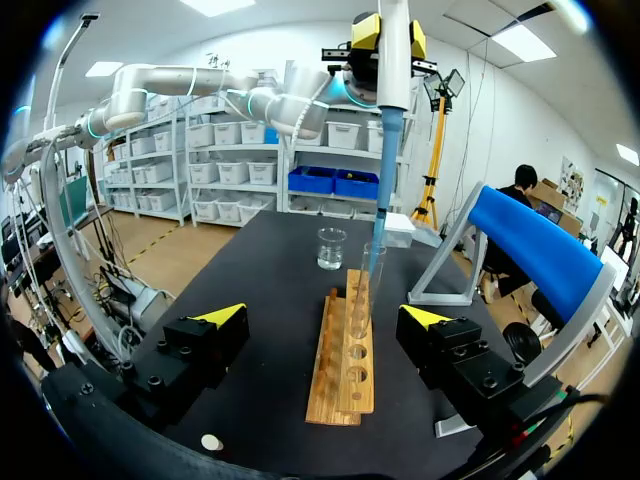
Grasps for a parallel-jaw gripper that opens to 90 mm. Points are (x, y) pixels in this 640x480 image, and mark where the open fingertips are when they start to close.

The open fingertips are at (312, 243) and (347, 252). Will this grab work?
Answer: Yes

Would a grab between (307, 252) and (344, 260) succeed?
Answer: No

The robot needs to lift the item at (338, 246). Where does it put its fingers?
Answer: [[313, 244], [349, 247]]

